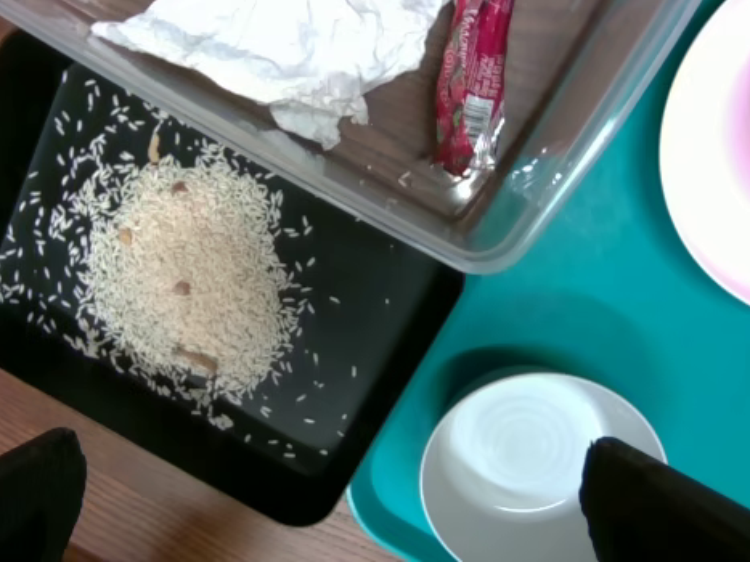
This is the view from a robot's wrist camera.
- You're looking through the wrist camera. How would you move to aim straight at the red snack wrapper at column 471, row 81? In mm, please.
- Right: 61mm, up: 45mm
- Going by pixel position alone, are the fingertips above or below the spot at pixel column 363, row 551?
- Above
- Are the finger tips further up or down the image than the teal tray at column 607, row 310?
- Down
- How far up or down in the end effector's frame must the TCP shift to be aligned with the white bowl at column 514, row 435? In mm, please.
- Down: 149mm
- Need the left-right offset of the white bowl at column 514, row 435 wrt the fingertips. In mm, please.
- Right: 103mm
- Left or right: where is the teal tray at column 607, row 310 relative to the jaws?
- Right
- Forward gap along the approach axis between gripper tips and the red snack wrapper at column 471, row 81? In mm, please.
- 184mm
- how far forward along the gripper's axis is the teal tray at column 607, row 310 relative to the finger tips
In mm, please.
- 181mm
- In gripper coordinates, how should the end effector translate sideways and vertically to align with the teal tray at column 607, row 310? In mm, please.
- Right: 150mm, down: 76mm
